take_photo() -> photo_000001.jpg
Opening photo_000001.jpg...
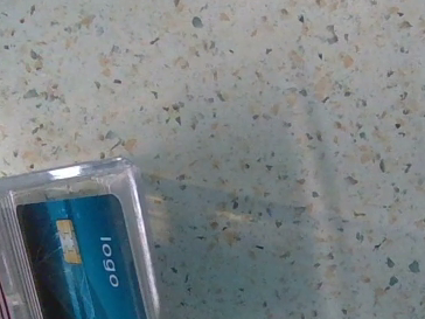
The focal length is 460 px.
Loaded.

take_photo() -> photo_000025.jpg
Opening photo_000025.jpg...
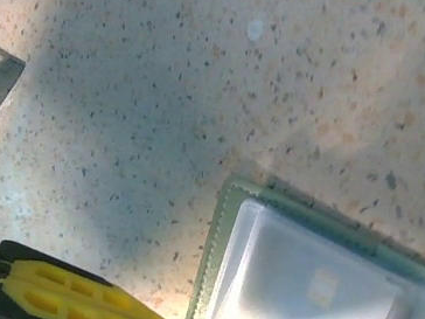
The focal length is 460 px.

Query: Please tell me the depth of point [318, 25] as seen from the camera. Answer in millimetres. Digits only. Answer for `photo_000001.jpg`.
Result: 149
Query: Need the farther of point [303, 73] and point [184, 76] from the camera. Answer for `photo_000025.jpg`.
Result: point [184, 76]
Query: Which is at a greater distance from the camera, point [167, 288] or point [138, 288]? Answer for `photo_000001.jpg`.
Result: point [167, 288]
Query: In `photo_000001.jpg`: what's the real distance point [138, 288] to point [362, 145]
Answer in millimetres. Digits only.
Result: 90
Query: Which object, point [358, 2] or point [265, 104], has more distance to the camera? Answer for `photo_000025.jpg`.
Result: point [265, 104]
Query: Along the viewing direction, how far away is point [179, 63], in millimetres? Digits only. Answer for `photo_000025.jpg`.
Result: 190
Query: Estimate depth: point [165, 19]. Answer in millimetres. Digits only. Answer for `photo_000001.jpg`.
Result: 151
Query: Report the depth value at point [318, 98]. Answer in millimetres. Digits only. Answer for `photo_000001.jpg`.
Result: 150
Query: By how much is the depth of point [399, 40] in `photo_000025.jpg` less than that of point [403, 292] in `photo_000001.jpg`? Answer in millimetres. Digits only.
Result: 20
